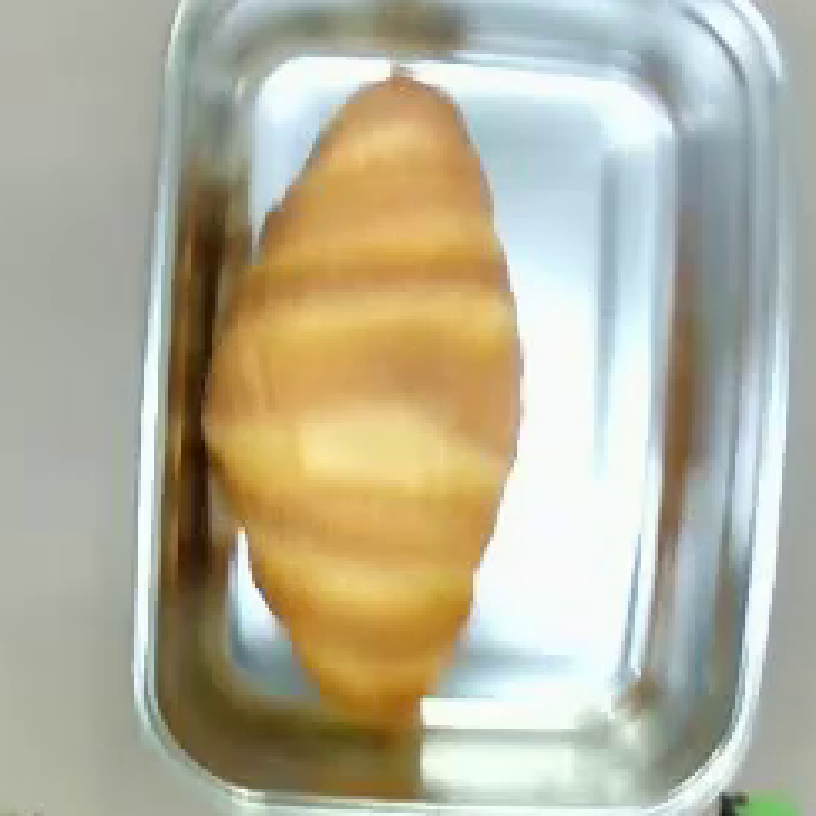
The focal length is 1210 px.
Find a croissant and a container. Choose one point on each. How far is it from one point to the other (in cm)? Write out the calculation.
Croissant: at (360, 421), depth ≈ 24.2 cm
Container: at (612, 75), depth ≈ 27.6 cm
Gap in the image plane ≈ 10.7 cm
Depth gap = 27.6 - 24.2 = 3.4 cm
Total distance = √(gap in the image plane² + depth gap²) = √(10.7² + 3.4²) = 11.2 cm
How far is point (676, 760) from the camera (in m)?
0.25
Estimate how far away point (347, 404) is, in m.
0.24
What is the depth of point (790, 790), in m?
0.30
